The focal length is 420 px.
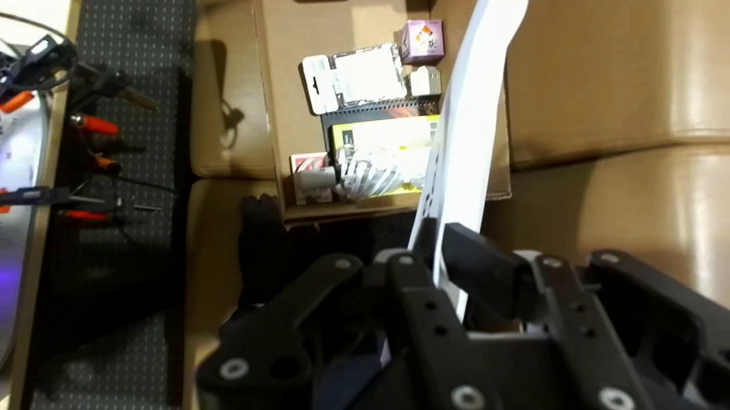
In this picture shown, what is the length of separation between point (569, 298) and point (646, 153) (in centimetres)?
40.5

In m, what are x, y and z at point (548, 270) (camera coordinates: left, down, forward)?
(-0.050, 0.018, 0.116)

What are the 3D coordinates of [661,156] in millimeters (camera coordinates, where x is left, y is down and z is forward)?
(-289, -48, 412)

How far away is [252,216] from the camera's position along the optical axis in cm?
72.6

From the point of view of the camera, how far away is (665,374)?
100mm

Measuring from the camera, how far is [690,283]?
1.274ft

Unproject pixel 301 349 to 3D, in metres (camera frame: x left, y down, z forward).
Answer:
(0.014, 0.031, 0.091)

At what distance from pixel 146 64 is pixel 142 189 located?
372mm

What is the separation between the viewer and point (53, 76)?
494 millimetres

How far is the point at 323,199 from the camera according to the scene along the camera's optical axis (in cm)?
72.4

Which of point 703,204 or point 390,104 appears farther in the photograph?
point 390,104

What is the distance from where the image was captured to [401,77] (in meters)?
0.76

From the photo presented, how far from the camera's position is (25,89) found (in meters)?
0.47

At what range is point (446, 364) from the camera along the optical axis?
77mm

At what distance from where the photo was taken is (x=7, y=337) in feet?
1.53

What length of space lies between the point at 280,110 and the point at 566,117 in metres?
0.48

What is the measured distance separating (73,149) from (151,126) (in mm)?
235

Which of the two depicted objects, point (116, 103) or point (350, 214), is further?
point (116, 103)

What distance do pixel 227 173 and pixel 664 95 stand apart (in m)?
0.67

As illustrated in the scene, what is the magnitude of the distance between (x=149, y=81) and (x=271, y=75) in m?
0.68

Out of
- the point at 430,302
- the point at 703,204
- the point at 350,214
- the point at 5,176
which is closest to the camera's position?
the point at 430,302

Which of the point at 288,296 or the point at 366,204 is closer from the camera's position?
the point at 288,296

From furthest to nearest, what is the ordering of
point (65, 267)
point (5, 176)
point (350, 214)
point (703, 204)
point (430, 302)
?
point (65, 267) > point (350, 214) > point (5, 176) > point (703, 204) > point (430, 302)
